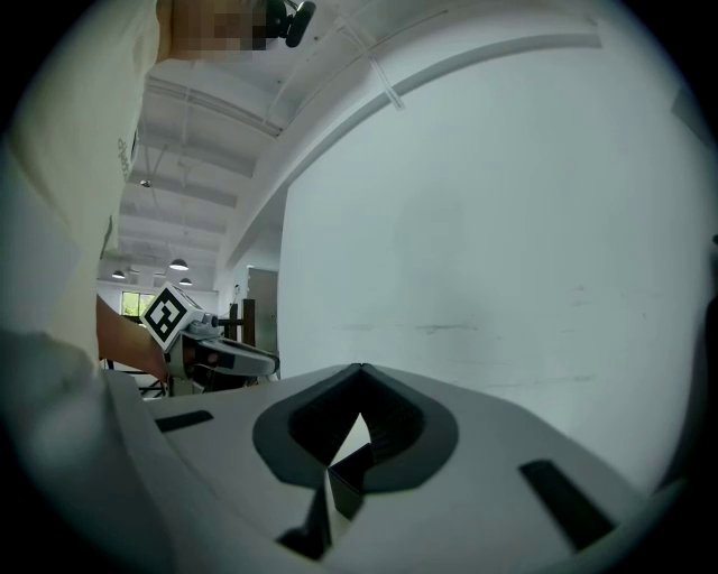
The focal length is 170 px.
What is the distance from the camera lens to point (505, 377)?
0.29 m

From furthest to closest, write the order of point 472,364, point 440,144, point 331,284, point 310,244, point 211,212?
point 211,212
point 310,244
point 331,284
point 440,144
point 472,364

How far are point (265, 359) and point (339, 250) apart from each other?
55.8 centimetres

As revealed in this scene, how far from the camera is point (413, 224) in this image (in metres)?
0.49

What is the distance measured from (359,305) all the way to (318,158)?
99.4cm

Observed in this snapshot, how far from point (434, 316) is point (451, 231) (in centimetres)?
23.5

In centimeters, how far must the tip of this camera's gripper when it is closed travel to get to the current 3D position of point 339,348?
57.8

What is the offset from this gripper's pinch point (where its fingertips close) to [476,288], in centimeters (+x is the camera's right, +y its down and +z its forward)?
(28.8, -4.5, 26.0)

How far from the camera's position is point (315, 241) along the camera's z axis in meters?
0.82

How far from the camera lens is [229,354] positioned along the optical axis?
0.554ft

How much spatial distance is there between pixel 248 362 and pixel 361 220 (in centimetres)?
58.7

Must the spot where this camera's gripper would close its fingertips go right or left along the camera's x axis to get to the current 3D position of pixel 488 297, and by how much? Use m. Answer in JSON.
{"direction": "right", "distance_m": 0.309}

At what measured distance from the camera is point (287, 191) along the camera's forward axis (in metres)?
1.18

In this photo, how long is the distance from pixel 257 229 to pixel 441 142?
1982 millimetres

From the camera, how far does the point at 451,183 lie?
1.371ft

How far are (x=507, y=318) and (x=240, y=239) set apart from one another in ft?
8.54

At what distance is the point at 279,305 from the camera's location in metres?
1.03

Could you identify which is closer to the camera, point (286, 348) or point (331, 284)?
point (331, 284)

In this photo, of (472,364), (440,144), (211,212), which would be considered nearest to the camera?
(472,364)

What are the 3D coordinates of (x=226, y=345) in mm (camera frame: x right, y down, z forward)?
(-177, 80, 183)

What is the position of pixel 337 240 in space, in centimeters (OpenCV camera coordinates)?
(-9.9, -19.2, 71.0)

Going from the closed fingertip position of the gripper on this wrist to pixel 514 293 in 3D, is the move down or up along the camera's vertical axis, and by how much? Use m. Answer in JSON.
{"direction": "up", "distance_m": 0.035}

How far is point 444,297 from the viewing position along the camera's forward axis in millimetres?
415

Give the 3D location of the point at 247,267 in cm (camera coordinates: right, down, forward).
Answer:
(-263.4, -41.8, 352.8)

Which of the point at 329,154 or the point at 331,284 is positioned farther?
the point at 329,154

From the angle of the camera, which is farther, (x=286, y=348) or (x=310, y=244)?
(x=286, y=348)

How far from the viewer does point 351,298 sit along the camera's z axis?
62.5 centimetres
